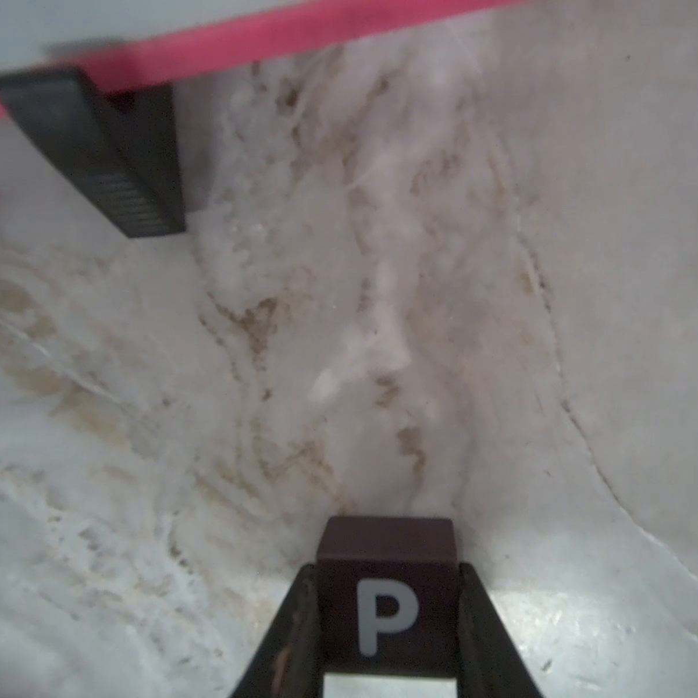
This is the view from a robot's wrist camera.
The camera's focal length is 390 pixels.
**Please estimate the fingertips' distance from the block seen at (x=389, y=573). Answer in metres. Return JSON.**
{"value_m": 0.017}

